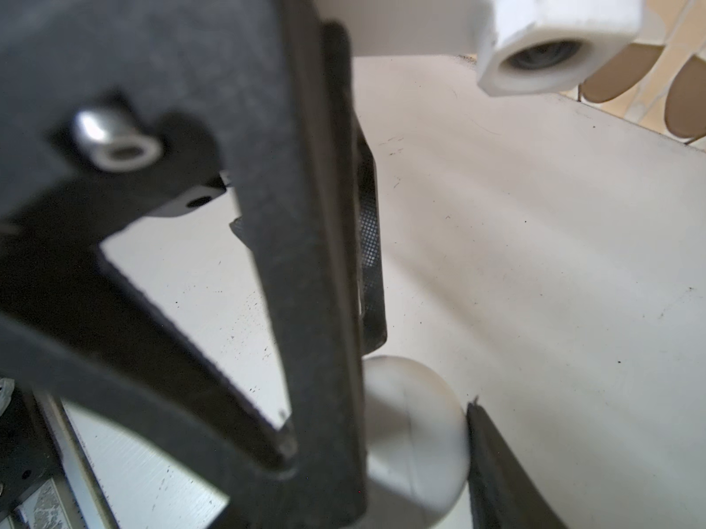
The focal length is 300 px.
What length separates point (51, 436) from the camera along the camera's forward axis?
11.36 inches

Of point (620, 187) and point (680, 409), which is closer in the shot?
point (680, 409)

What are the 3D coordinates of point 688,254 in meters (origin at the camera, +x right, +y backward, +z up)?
(0.372, -0.289, 0.010)

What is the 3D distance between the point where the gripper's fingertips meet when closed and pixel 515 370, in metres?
0.221

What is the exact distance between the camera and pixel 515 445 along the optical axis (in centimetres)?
23.4

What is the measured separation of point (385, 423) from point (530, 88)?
10.1 centimetres

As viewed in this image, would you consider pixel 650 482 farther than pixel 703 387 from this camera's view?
No

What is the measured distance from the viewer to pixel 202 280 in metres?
0.350

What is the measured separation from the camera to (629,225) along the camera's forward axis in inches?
12.41

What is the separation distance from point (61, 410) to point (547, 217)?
526 mm

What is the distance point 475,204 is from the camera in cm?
35.5

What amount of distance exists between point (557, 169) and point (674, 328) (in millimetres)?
213

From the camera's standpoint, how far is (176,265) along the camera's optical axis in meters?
0.364

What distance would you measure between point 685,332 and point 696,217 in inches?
6.15

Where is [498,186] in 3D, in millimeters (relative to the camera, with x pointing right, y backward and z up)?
(191, -366, 95)

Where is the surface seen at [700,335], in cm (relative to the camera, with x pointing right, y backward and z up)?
(33.2, -25.0, -6.4)

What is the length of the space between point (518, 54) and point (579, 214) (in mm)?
349

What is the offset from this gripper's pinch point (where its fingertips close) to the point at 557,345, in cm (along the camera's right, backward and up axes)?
(18.6, -16.9, -2.4)

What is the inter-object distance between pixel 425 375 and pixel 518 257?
280 millimetres

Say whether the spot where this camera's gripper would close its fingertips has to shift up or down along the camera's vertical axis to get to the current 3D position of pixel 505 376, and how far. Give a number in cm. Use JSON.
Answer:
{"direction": "down", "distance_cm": 4.7}

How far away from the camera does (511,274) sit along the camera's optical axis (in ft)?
1.001

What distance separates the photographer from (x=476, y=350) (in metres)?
0.273

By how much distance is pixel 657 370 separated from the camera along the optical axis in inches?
9.54

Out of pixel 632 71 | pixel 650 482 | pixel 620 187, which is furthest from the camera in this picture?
pixel 632 71

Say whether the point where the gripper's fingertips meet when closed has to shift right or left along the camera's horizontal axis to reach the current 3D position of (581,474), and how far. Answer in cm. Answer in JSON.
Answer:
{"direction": "right", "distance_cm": 16.9}

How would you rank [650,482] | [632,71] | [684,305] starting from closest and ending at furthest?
[650,482] → [684,305] → [632,71]

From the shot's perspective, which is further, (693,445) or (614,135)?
(614,135)
